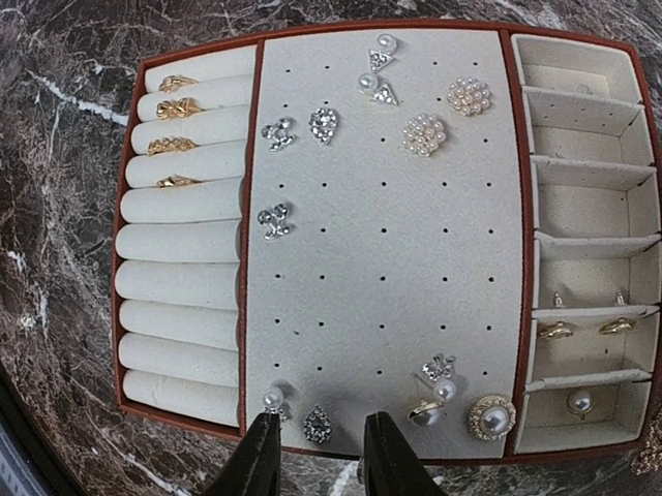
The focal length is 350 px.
Q1. In this picture, how far from the camera is the small crystal stud at column 319, row 424? Answer in cm.
A1. 10.4 centimetres

Q2. What's the camera's distance to the surface at column 174, row 318? Answer in cm.
A2. 12.1 centimetres

Q3. What's the straight distance from the cream slotted tray at column 414, row 269 over to the small crystal stud at column 319, row 424? Answer in cm.
A3. 5.8 centimetres

Q4. depth from camera for the surface at column 535, row 29
Answer in cm.
A4. 9.6 centimetres

Q5. What's the distance between the surface at column 535, row 29 and the surface at column 182, row 101? Answer in cm.
A5. 13.7 centimetres

Q6. How far would I have to move to get from the surface at column 310, row 137 to the surface at column 590, row 358 in a straight line? Answer in cm.
A6. 13.2 centimetres

Q7. Looking at this photo, is the surface at column 310, row 137 or the surface at column 128, row 446 farther from where the picture was taken?
A7. the surface at column 128, row 446

Q8. Compute the norm of the vector from the surface at column 405, row 266 to the surface at column 174, row 318. Answer in cm.
A8. 8.4 centimetres

